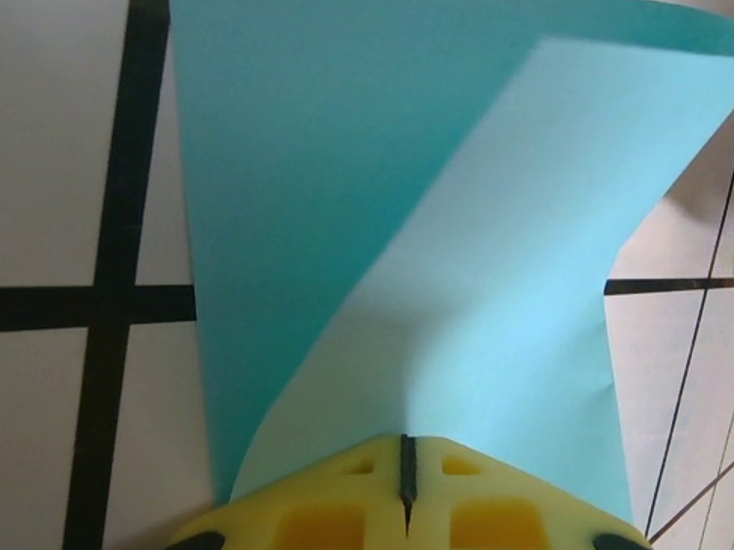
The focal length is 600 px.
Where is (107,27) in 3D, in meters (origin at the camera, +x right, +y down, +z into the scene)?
(-0.020, -0.019, 0.047)

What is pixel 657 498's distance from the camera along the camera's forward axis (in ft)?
0.642

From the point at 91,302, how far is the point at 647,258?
12.8 centimetres

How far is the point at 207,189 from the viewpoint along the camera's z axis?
0.059 m

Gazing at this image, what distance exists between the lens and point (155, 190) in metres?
0.055

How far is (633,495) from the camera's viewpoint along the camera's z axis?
175 mm

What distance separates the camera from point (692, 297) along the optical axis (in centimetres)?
17.3

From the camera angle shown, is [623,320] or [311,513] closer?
[311,513]

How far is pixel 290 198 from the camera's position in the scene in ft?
0.216

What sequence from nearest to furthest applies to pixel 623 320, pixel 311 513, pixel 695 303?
1. pixel 311 513
2. pixel 623 320
3. pixel 695 303

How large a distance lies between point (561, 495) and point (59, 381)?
57 mm

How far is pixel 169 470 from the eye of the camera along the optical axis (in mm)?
64

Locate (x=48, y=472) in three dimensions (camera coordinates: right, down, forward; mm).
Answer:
(-28, 17, 54)

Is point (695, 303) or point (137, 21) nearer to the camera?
point (137, 21)

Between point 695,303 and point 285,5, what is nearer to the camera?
point 285,5

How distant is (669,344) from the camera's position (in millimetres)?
167

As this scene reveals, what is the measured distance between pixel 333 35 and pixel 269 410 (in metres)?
0.043

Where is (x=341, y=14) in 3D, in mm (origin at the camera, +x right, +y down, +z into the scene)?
(-3, -28, 63)

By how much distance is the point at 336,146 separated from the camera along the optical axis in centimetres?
6.8

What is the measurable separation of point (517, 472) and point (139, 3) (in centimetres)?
6.8

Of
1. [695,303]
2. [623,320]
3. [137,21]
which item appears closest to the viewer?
[137,21]

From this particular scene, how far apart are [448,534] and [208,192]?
0.045 metres

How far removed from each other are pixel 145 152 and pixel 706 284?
0.584ft
